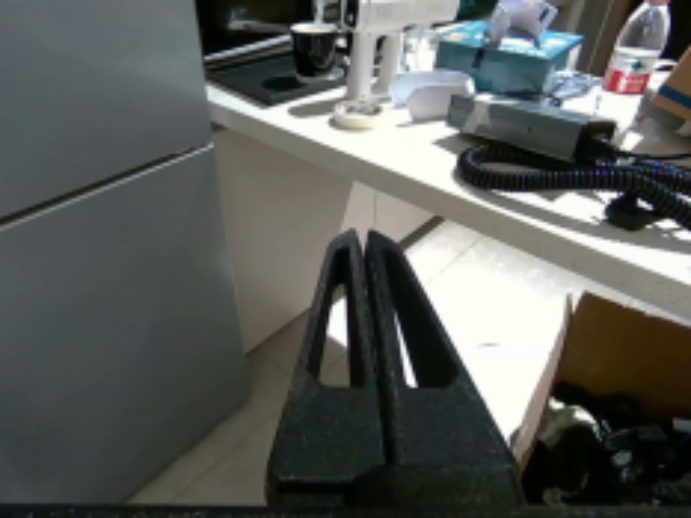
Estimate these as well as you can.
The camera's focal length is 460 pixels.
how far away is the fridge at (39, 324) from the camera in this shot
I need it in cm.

About 65.4 centimetres.

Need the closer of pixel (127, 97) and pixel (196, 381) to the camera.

Pixel (127, 97).

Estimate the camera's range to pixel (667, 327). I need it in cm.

About 93.1 centimetres.

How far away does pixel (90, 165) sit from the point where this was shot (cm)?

About 62.1 centimetres.

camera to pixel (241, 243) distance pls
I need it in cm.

About 101.5 centimetres.

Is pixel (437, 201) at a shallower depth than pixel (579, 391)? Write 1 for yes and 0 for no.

1

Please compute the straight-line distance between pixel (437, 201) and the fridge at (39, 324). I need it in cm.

About 59.2 centimetres.

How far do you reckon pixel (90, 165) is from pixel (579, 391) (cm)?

About 110.9 centimetres.

